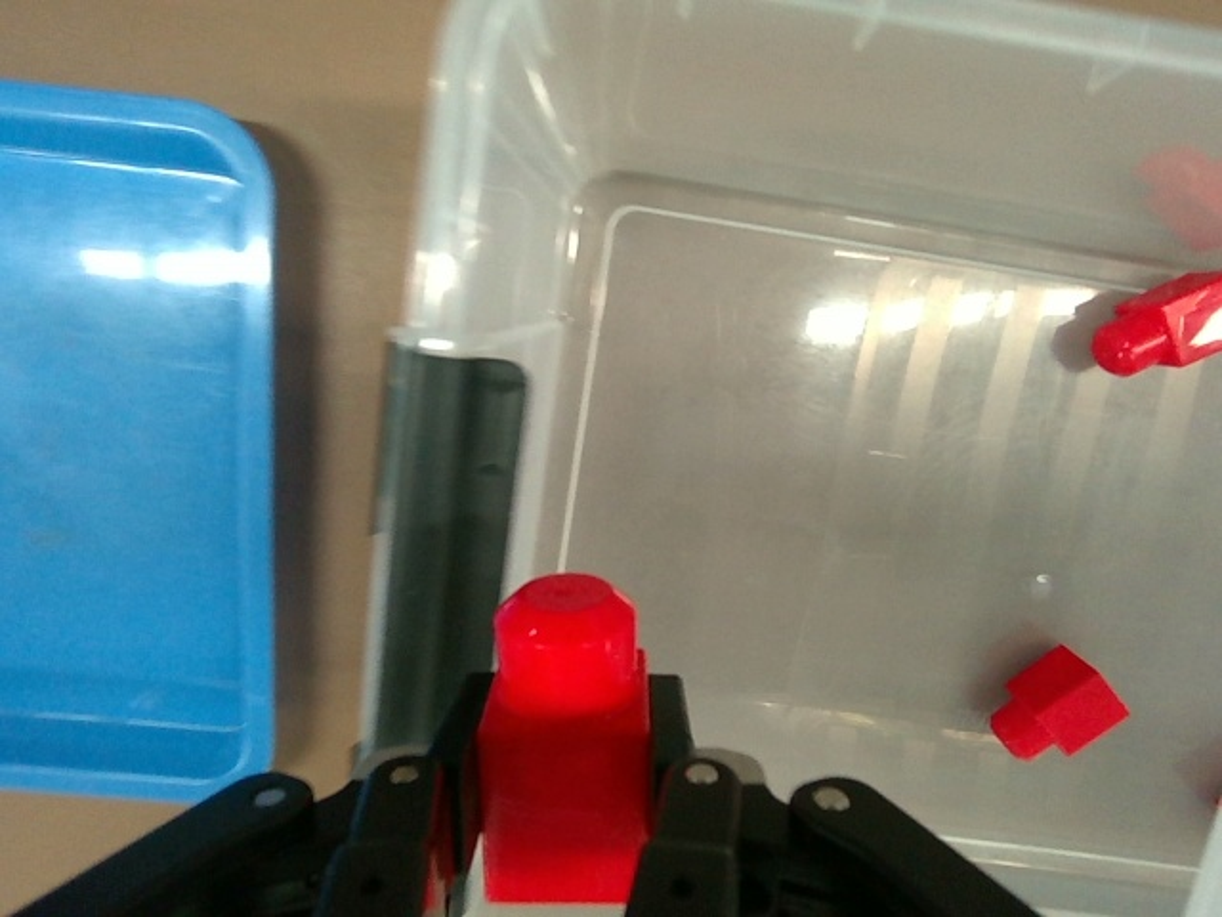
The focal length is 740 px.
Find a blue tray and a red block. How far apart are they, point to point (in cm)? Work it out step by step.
Blue tray: pixel (134, 199), depth ≈ 33.2 cm
Red block: pixel (1062, 705), depth ≈ 35.8 cm
Difference in the image plane ≈ 49.7 cm
Depth difference = 35.8 − 33.2 = 2.6 cm
Straight-line distance = √(difference in the image plane² + depth difference²) = √(49.7² + 2.6²) = 49.8 cm
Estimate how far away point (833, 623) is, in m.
0.378
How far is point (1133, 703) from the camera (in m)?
0.392
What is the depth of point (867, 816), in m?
0.105
